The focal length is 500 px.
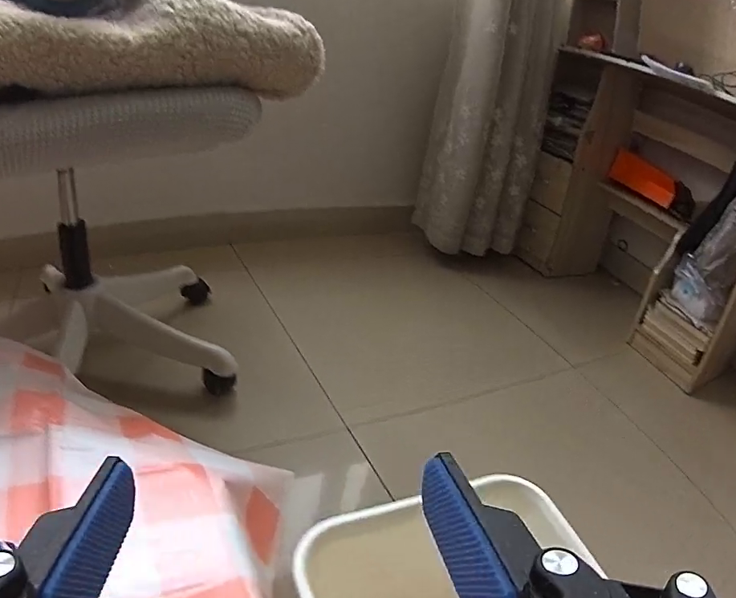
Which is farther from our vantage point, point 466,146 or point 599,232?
point 599,232

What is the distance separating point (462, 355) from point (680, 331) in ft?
2.019

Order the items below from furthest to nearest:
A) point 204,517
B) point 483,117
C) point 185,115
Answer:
point 483,117
point 185,115
point 204,517

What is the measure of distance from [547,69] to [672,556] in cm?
122.4

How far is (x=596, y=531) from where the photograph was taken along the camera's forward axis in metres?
0.678

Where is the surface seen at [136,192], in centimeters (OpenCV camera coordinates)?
(-59.5, -29.2, 117.9)

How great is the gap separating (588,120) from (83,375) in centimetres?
144.3

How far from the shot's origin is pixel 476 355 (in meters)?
1.067

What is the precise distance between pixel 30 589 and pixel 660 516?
947 millimetres

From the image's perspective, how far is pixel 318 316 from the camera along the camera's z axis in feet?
3.571

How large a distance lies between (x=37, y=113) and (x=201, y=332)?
632 mm

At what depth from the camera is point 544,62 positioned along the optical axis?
4.025ft

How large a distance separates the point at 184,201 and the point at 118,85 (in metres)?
0.840

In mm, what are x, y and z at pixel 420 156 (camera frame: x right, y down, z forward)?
(177, -457, 1543)

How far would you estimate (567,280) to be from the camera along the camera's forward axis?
154.3 centimetres

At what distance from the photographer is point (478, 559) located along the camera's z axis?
8.1cm

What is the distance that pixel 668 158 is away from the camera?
4.407 feet

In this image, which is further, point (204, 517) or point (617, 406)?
point (617, 406)

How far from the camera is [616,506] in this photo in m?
0.731

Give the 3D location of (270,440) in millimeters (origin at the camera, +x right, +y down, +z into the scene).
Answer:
(-149, 222, 744)

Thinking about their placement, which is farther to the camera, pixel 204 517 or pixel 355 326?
pixel 355 326

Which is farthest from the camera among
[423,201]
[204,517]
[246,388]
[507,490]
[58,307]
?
[423,201]

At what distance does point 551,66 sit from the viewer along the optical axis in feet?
4.109
